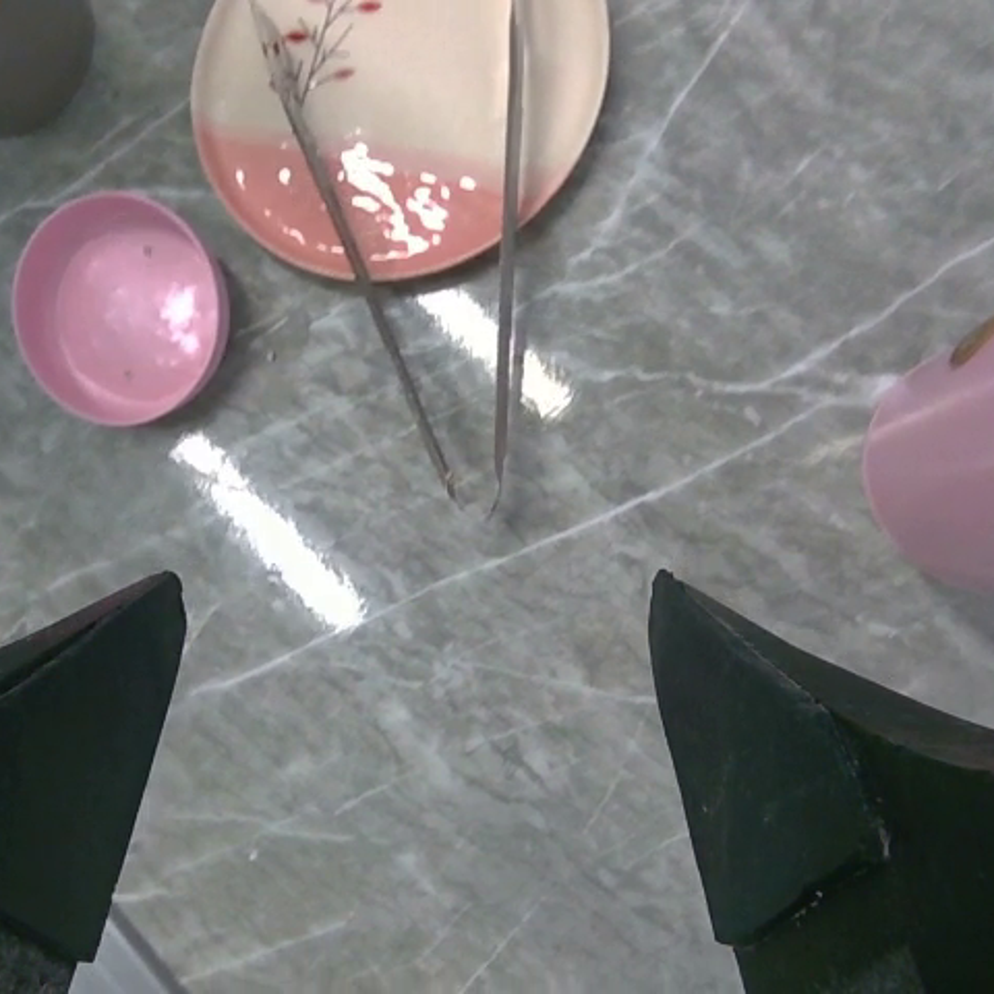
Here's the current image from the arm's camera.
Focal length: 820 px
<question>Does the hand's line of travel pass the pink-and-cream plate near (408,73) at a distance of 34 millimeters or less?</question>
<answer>no</answer>
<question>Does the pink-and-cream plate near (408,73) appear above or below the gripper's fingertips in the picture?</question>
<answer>In the picture, the pink-and-cream plate near (408,73) is above the gripper's fingertips.</answer>
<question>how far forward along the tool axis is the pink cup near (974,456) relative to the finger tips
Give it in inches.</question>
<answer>Estimated 3.4 inches.</answer>
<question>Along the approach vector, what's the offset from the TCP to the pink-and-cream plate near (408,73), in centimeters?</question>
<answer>Roughly 33.1 centimeters ahead of the tips.</answer>
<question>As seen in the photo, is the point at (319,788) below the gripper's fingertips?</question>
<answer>Yes.</answer>
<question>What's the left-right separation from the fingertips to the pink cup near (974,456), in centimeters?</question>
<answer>Probably 16.7 centimeters right.</answer>
